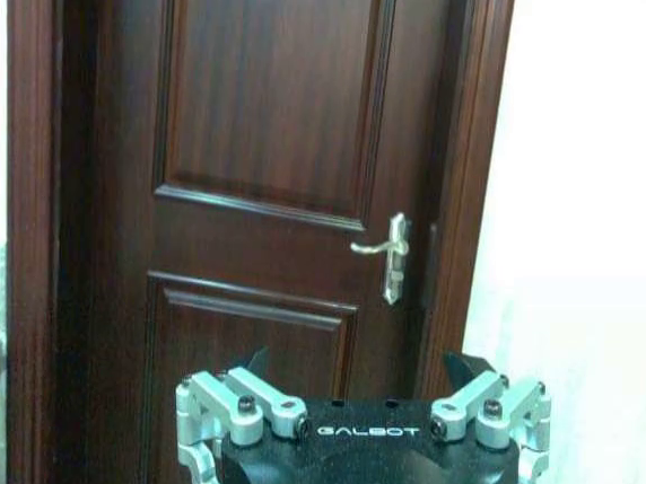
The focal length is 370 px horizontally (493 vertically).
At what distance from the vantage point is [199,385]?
0.145 meters

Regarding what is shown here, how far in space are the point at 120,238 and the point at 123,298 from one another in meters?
0.094

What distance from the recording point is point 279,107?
2.436ft

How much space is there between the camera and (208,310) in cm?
78.2

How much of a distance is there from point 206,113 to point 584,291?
0.788m

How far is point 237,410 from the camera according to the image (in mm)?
129

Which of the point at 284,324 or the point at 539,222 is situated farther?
the point at 284,324

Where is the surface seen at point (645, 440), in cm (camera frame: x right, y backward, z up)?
(65.6, -71.5, -30.3)

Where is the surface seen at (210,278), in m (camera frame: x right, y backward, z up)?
(-0.232, -0.775, -0.057)

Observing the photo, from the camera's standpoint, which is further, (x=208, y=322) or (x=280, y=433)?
(x=208, y=322)

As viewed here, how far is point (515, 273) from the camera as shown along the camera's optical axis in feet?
2.227

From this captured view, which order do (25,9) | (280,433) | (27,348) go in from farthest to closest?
1. (27,348)
2. (25,9)
3. (280,433)

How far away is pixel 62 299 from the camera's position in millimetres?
699

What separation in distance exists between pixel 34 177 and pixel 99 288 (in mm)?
207

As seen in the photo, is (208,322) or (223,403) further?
(208,322)

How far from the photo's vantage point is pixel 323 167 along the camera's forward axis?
0.754 meters

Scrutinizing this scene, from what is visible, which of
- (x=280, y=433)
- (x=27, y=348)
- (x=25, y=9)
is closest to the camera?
(x=280, y=433)

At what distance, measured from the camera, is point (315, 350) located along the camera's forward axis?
31.09 inches

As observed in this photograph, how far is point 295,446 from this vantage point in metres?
0.123

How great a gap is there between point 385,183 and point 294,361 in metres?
0.344

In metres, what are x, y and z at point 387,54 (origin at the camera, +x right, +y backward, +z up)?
(0.132, -0.730, 0.283)

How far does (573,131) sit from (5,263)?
103.1cm

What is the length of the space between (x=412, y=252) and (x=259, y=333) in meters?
0.349
